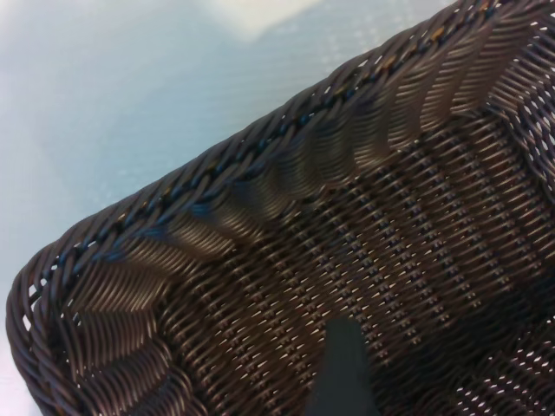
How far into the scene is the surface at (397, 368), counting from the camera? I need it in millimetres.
296

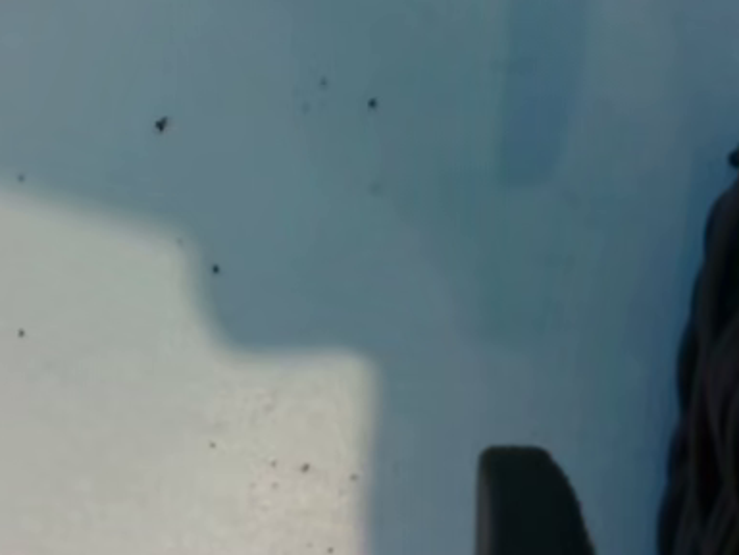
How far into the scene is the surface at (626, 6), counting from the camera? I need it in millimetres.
136

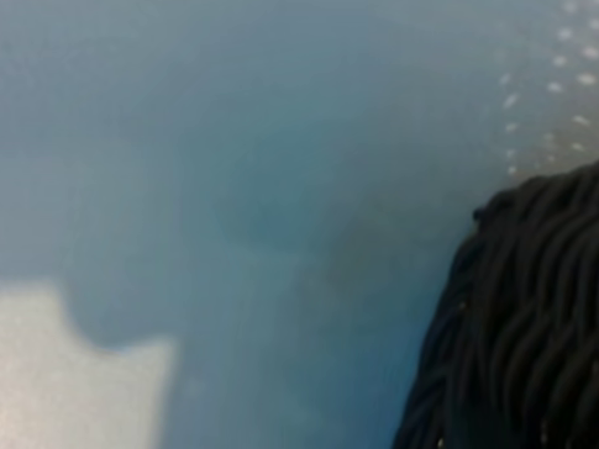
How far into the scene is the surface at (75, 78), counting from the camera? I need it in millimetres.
121

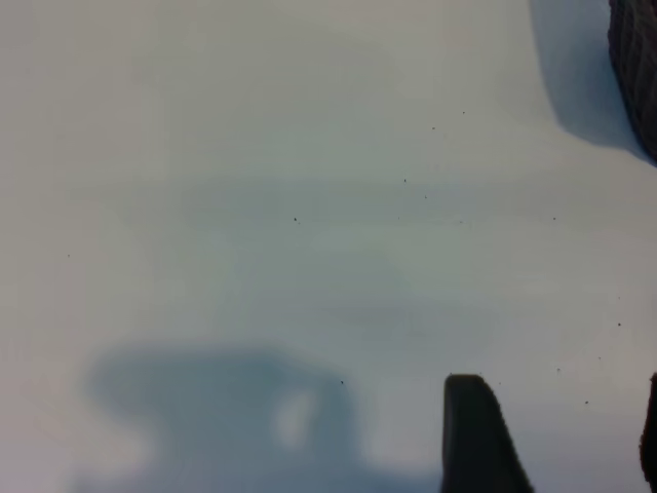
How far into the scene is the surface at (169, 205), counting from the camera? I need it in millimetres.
376

